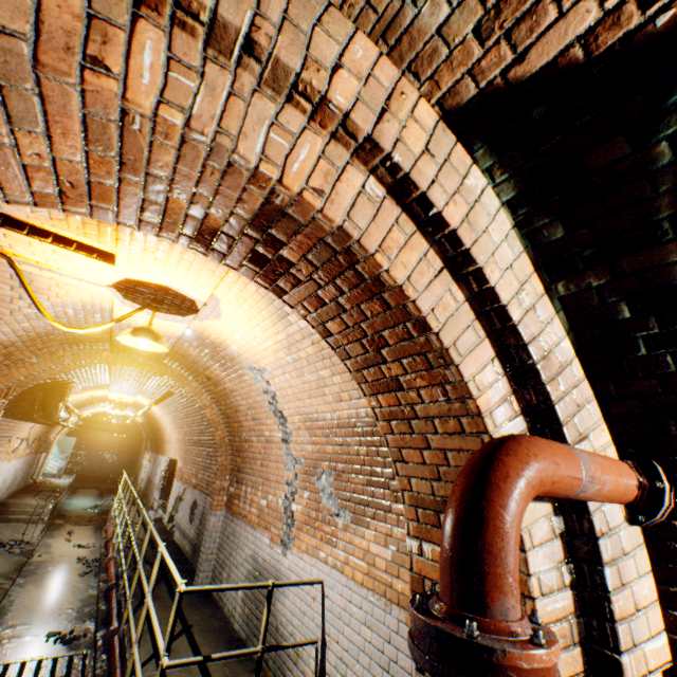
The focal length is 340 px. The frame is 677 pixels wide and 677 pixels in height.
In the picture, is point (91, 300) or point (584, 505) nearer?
point (584, 505)

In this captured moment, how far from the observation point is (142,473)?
65.1 ft

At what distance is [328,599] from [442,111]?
4.13m

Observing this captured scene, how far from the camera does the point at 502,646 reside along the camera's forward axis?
81 cm

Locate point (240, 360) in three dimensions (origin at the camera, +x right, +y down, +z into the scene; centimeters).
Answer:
(-136, 30, 470)

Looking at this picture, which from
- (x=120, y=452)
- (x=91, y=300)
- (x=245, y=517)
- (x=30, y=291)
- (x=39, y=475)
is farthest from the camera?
(x=120, y=452)

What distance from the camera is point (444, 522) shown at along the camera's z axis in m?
1.07

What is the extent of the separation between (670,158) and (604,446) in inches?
48.1

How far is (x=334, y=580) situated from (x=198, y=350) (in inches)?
143

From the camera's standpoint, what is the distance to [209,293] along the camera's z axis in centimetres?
326

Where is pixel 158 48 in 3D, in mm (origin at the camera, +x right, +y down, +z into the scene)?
(-513, -826, 962)

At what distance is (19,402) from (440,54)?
1026cm

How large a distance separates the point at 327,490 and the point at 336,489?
0.67 ft

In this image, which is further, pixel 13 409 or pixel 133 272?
pixel 13 409

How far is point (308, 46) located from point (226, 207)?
23.4 inches

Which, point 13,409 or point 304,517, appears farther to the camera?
point 13,409

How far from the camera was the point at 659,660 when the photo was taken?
4.61 ft

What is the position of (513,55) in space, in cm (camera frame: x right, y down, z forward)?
(65, -106, 126)

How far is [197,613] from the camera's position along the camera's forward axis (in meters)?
5.21

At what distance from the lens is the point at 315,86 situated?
1.10 metres

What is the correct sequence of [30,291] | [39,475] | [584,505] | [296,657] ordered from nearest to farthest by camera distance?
[584,505], [30,291], [296,657], [39,475]

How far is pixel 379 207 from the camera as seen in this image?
52.4 inches

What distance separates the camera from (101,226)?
8.48 ft
